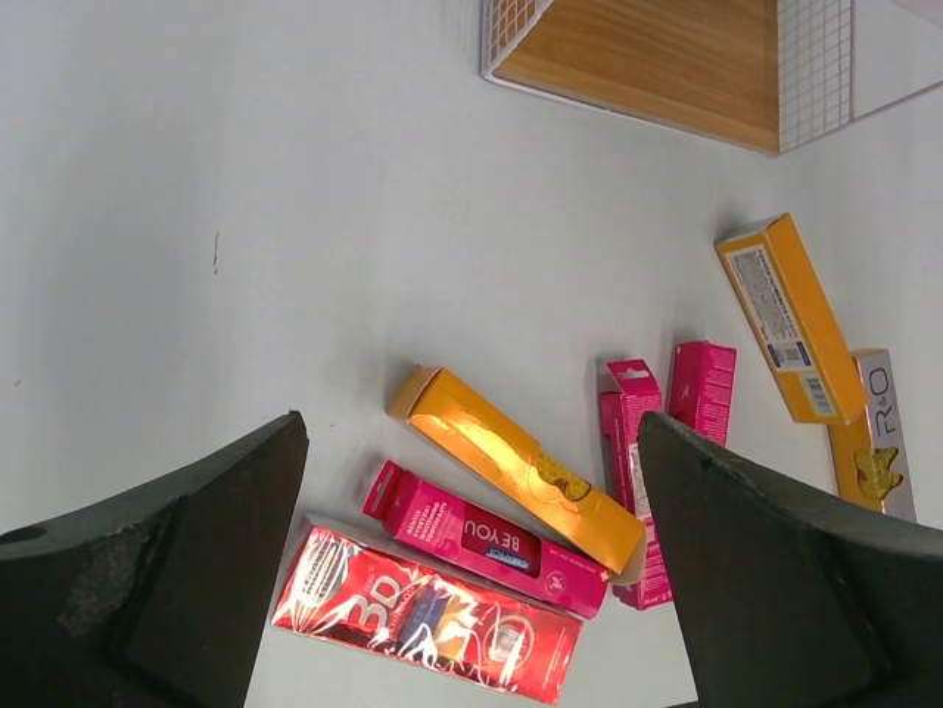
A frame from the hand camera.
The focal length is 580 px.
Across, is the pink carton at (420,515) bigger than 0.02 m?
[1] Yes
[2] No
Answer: [1] Yes
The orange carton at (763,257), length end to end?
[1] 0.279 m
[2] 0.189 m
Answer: [2] 0.189 m
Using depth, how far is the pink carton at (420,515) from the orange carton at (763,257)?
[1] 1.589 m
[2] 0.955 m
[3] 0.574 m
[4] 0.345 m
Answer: [4] 0.345 m
